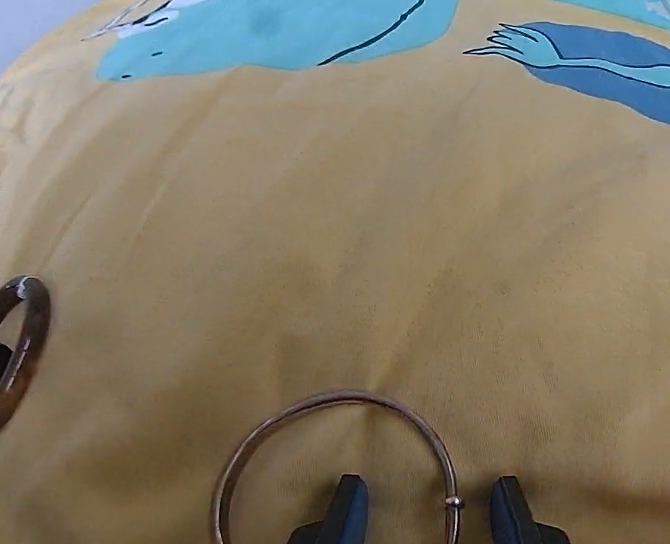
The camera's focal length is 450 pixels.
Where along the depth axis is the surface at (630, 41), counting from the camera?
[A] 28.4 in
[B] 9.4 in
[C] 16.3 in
B
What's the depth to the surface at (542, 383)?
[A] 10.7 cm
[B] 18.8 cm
A
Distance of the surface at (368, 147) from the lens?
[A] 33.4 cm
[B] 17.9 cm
B
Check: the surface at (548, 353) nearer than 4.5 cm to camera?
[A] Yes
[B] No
B
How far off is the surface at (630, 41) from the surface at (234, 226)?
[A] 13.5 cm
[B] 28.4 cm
B
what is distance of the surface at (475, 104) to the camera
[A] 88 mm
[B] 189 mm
B
